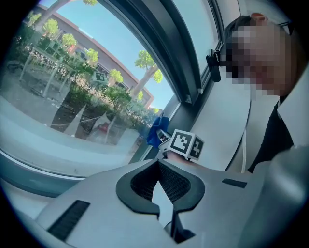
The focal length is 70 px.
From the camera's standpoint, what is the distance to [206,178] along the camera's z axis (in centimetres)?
5.1

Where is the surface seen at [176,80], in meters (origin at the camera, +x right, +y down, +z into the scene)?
(0.088, -0.185, 0.286)

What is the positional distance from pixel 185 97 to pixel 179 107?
66 millimetres

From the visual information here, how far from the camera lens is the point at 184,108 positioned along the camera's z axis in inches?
15.49

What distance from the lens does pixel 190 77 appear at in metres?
0.26

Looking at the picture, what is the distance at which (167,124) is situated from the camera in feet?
1.07

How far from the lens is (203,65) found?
340 millimetres

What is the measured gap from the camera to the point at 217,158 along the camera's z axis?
0.24 metres

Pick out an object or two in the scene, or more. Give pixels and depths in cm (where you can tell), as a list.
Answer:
- cloth [155,130]: 32.6 cm
- glass [73,97]

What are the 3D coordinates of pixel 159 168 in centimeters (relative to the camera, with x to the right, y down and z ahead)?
(0.5, 6.6, 9.6)

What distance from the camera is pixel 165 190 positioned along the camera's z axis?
0.272 feet

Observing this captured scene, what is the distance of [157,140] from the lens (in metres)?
0.32

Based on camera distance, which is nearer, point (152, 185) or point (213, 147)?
point (152, 185)

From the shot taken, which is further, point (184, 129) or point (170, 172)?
point (184, 129)

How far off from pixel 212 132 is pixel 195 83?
24.7 cm

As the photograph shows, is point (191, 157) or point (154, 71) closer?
point (191, 157)

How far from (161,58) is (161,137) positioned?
0.944 feet

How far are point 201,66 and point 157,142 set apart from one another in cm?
50.1
